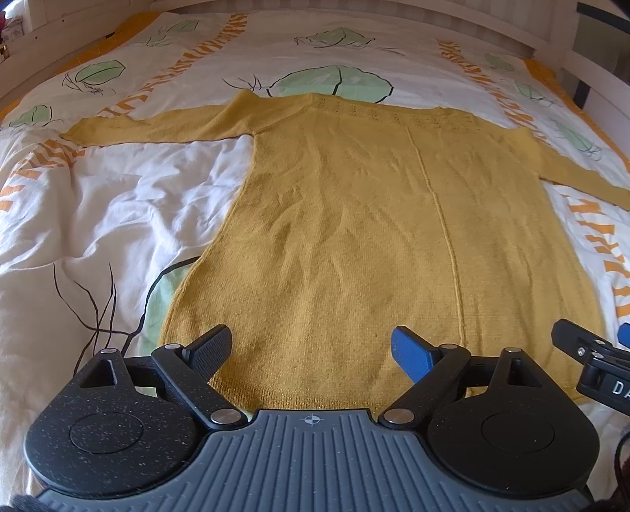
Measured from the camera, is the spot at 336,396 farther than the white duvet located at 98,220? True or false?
False
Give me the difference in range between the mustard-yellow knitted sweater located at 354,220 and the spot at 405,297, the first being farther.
Approximately 2.1 inches
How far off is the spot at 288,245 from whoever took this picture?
Approximately 9.7 inches
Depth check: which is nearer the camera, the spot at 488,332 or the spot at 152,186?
The spot at 488,332
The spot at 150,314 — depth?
Approximately 8.2 inches
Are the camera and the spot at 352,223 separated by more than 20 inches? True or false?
False
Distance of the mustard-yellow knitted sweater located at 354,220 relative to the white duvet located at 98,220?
Approximately 11.1 inches
